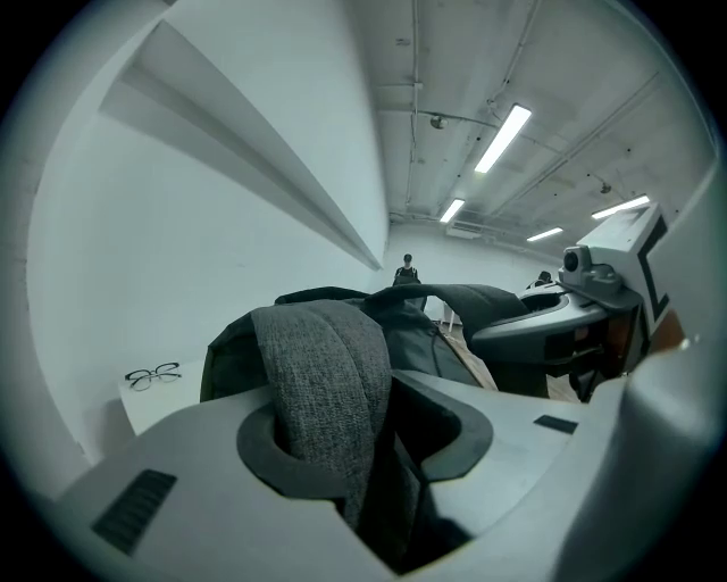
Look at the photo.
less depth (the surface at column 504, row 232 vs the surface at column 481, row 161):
The surface at column 481, row 161
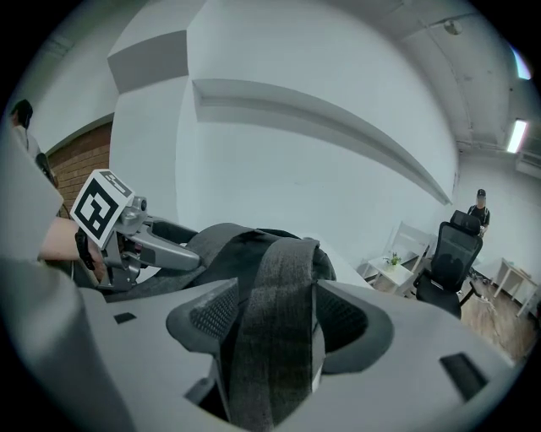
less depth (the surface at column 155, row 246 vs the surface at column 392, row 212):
The surface at column 155, row 246
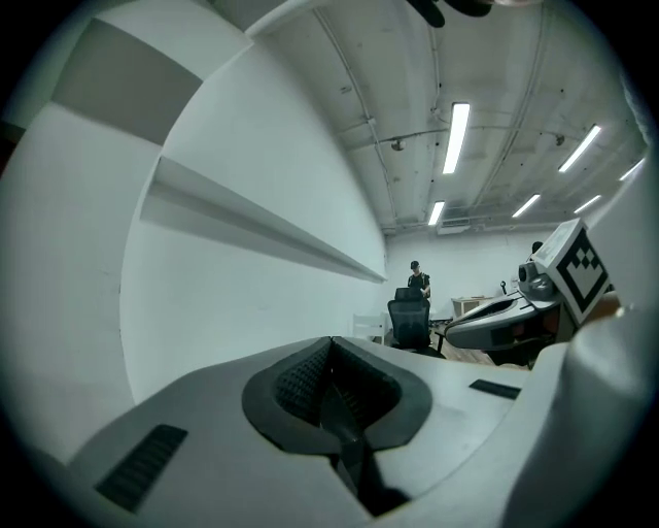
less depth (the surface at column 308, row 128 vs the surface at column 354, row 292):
The surface at column 308, row 128
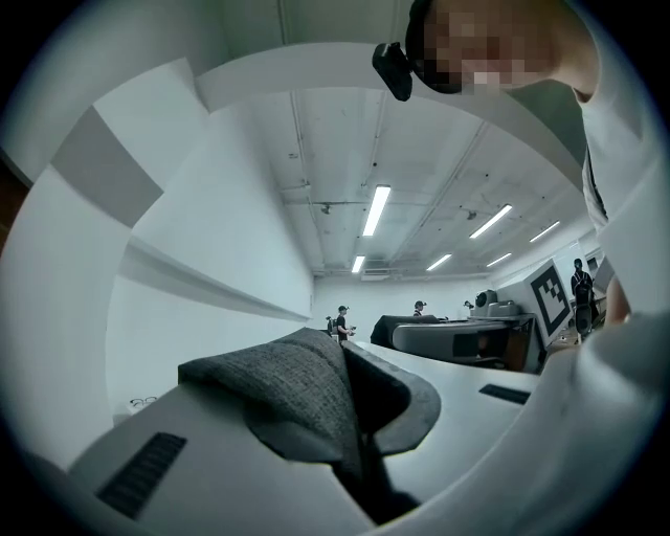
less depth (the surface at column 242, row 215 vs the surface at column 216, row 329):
The surface at column 216, row 329
